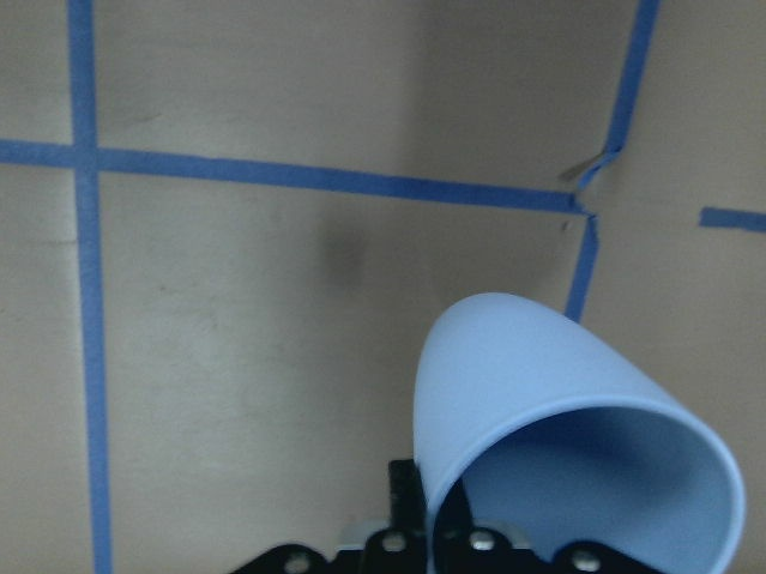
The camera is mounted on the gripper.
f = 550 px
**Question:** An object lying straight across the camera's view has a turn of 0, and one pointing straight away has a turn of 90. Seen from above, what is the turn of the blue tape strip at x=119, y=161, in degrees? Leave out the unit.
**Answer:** 6

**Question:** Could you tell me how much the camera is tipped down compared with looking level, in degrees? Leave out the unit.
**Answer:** 69

